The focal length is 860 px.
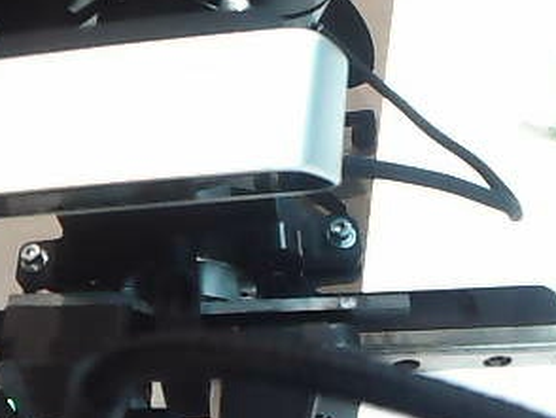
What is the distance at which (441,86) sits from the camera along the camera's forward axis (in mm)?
1011

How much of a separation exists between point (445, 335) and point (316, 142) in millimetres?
89

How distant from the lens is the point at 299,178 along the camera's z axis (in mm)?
134

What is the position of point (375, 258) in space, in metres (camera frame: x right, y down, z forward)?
(0.085, 0.043, 0.790)

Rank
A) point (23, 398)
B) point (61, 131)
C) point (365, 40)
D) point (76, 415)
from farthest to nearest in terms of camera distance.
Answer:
point (365, 40), point (23, 398), point (61, 131), point (76, 415)

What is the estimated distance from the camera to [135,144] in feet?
0.420

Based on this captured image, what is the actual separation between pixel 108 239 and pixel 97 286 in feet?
0.038

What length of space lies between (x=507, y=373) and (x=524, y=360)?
0.489 metres

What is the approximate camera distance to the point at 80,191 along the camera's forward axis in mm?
130

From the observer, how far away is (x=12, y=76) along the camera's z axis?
0.420 ft

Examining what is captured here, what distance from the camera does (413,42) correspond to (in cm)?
110.5

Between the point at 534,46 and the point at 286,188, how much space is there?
3.210ft

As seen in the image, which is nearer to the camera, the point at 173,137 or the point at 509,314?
the point at 173,137

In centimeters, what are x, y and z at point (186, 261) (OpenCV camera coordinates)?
(-2.1, 1.2, 20.0)

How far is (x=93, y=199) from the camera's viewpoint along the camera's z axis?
0.134 meters

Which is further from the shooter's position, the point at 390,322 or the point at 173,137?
the point at 390,322

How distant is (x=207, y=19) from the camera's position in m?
0.135

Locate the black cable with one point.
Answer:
(458, 398)
